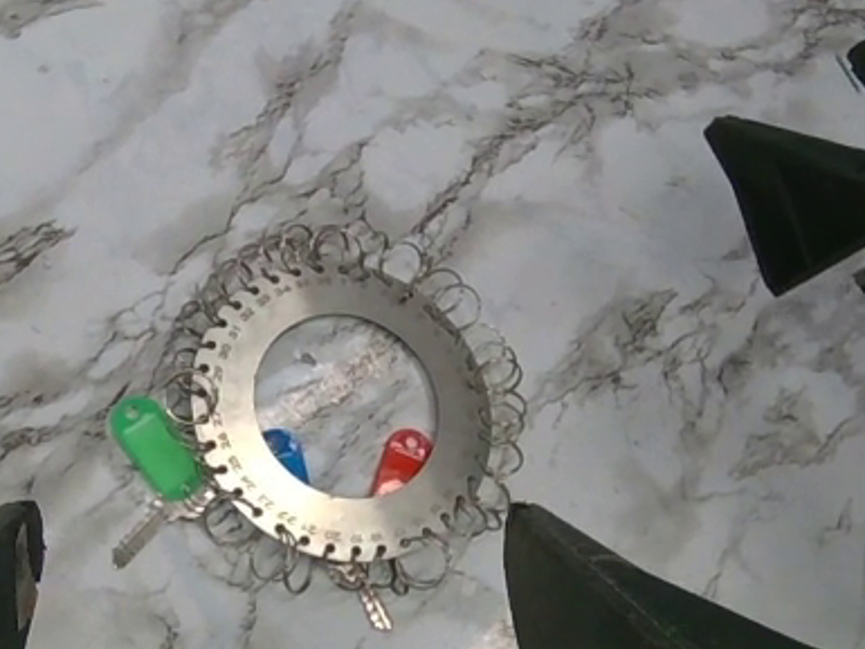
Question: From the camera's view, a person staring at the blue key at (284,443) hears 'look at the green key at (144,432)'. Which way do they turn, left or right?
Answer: left

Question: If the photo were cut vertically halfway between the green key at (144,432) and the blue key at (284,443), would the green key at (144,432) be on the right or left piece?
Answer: left

